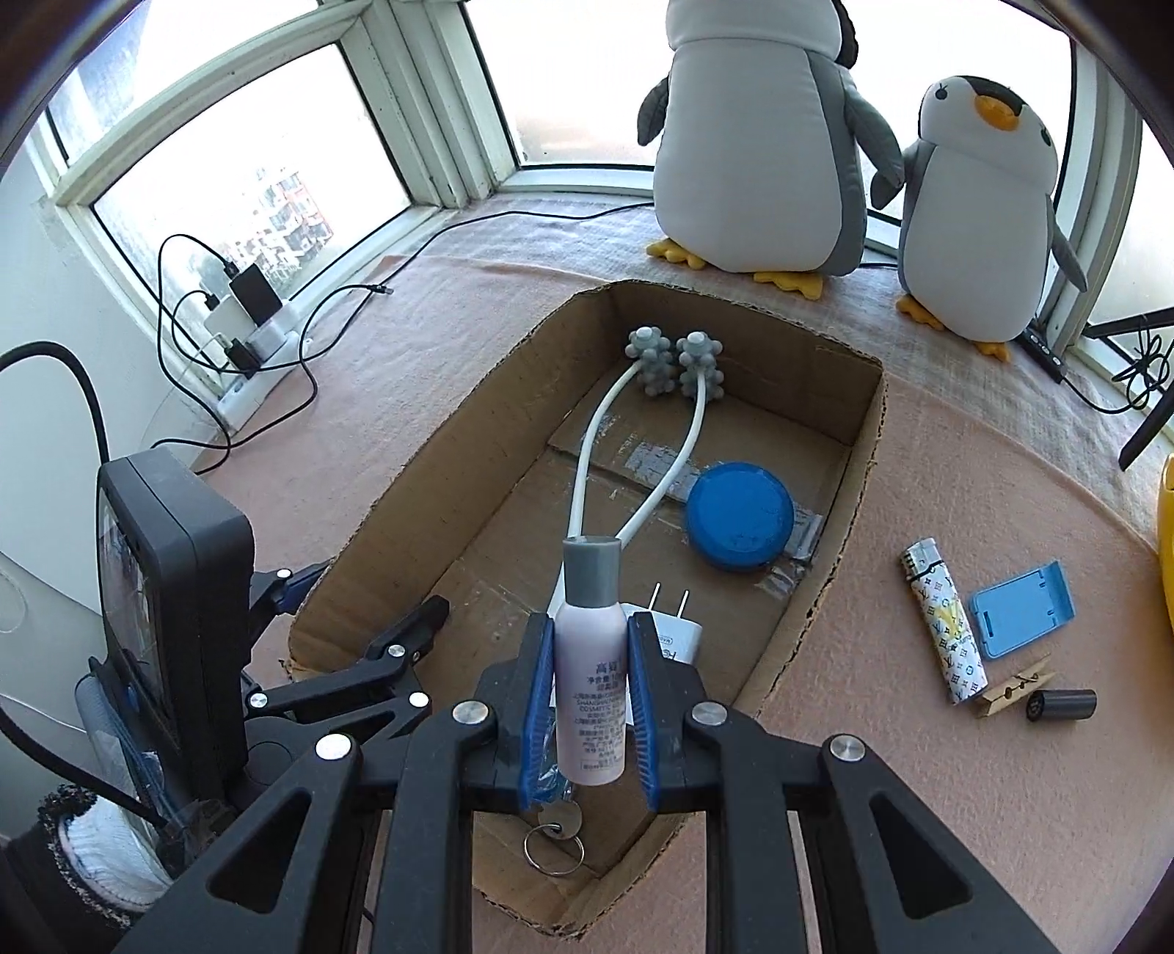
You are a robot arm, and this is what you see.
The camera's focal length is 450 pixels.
- How wide is the grey cap @ x=588, y=558, for grasping purposes? Give it in metres.
- 0.014 m
- Depth reading at the brown cardboard box? Give it in metres.
- 0.234 m
